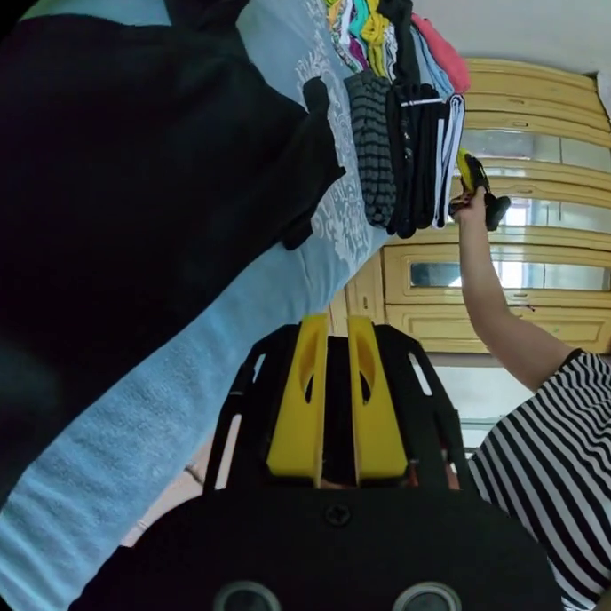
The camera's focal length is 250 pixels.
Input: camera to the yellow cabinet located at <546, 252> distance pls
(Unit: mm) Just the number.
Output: 970
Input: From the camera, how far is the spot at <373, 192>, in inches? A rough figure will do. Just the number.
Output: 21
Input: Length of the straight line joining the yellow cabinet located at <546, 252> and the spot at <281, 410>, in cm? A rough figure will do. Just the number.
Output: 166
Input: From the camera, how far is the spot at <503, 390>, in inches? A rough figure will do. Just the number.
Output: 52
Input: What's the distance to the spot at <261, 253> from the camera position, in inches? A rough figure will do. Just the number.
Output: 8
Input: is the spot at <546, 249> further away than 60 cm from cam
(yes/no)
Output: Yes
